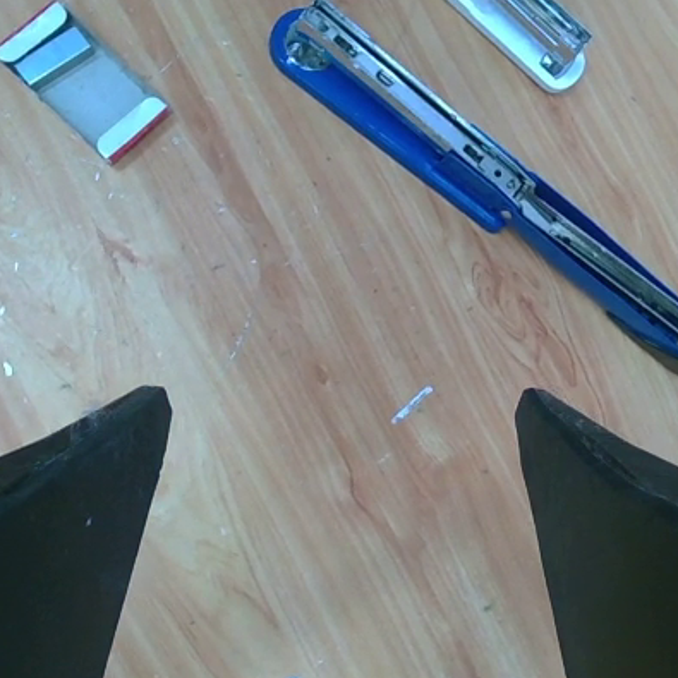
Operator: Measure how far the slim blue stapler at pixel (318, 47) is from the gripper's fingertips. I need it in cm. No need to be exact. Just the number.
Robot: 23
